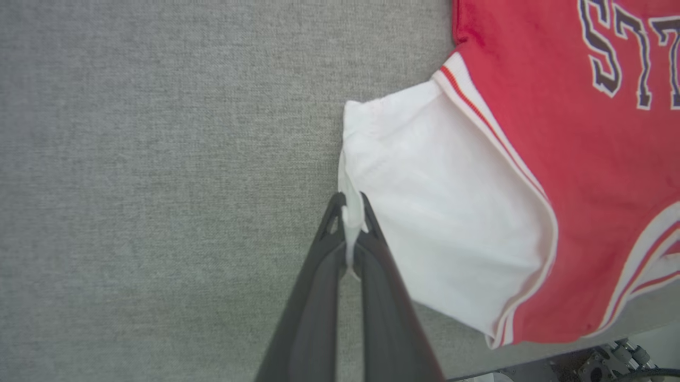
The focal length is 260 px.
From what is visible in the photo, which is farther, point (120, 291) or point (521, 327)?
point (521, 327)

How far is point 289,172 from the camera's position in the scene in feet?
0.408

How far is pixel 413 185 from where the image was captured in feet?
0.422

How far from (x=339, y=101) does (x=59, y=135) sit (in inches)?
4.99

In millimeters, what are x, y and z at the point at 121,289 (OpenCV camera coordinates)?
(-101, 50, 116)

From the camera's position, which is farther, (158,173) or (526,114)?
(526,114)

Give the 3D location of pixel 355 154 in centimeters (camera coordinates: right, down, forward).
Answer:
(0.7, -1.3, 12.2)

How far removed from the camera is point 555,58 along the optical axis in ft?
0.457

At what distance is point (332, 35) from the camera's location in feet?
0.412

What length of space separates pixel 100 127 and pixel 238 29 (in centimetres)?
7.6

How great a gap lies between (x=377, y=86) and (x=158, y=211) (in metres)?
0.119

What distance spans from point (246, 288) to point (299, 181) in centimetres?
5.8

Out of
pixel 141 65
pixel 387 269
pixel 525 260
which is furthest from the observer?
pixel 525 260

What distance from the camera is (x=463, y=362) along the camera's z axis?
0.153 m

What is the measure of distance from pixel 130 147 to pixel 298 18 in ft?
0.320

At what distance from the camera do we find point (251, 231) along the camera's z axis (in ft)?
0.405

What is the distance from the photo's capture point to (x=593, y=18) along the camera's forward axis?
0.477 feet

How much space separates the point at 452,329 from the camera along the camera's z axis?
0.489 ft

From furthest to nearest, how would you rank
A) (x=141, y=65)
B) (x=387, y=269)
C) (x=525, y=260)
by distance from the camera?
1. (x=525, y=260)
2. (x=141, y=65)
3. (x=387, y=269)

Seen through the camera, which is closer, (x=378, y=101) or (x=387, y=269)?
(x=387, y=269)

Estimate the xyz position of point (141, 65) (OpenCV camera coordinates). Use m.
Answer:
(-0.089, -0.053, 0.113)

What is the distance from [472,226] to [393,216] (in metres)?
0.043

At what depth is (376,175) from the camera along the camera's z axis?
4.89 inches
